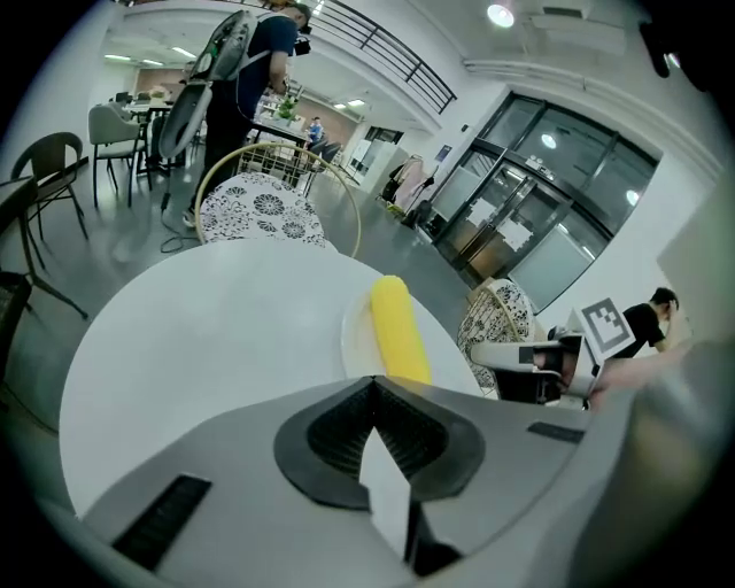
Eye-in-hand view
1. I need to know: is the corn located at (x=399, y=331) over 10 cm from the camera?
yes
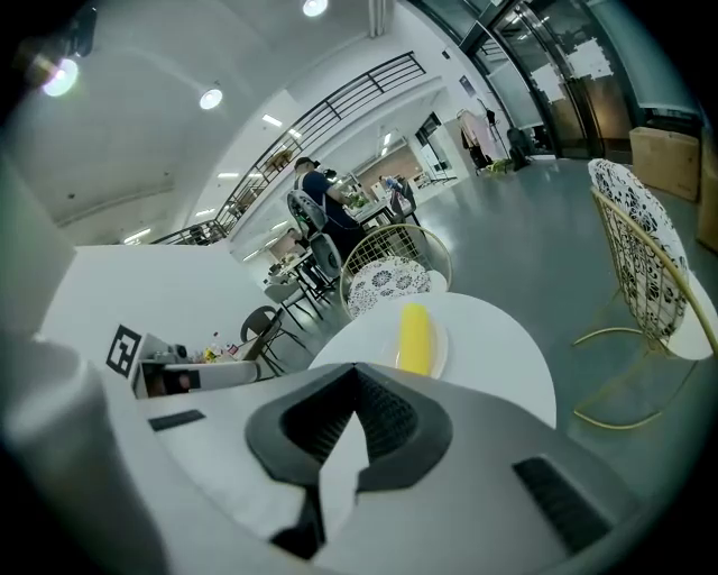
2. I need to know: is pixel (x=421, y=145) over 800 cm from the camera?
no
